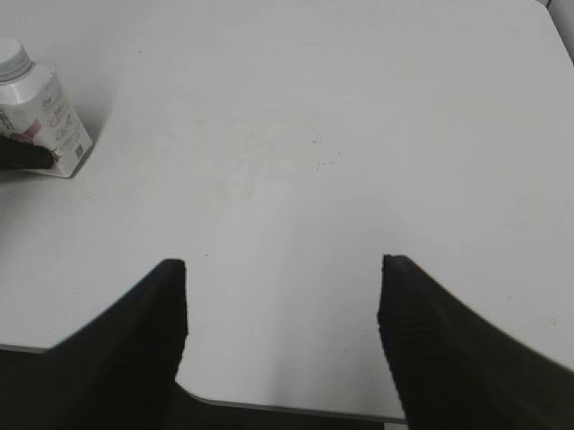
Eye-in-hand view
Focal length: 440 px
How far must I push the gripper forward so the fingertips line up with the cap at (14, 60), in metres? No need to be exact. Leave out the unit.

0.29

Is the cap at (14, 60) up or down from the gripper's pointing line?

up

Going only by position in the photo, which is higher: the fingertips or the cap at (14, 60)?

The cap at (14, 60)

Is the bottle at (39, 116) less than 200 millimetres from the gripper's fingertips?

No

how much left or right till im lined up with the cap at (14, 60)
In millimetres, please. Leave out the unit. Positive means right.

-216

